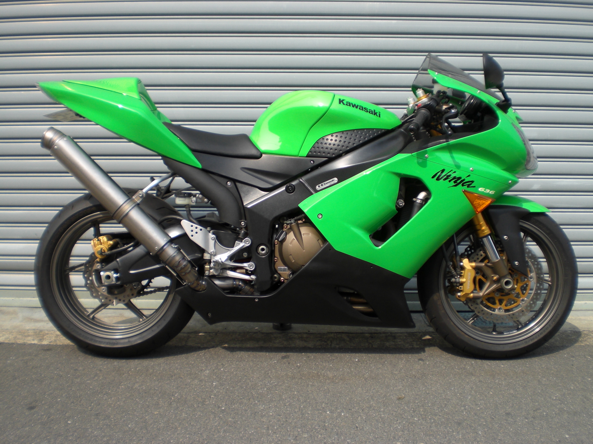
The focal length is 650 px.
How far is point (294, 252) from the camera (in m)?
2.172
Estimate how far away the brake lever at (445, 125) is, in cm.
214.0
